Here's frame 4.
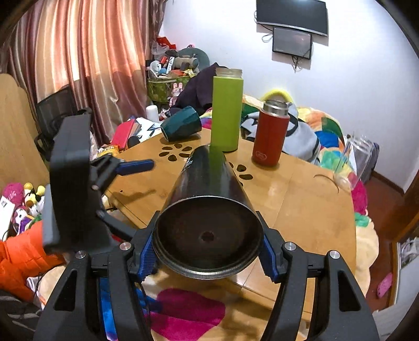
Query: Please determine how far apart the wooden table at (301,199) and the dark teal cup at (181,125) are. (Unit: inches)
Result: about 11.8 inches
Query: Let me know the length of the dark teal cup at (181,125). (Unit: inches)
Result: about 3.7 inches
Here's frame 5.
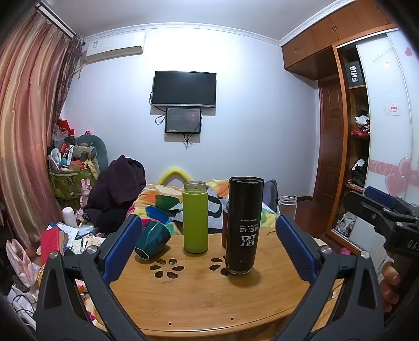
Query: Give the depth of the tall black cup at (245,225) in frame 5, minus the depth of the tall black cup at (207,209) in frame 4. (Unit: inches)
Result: 6.6 inches
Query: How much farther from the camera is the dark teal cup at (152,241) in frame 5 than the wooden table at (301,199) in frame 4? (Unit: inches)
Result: 3.6 inches
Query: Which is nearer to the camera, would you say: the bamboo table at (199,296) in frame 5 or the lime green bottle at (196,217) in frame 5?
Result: the bamboo table
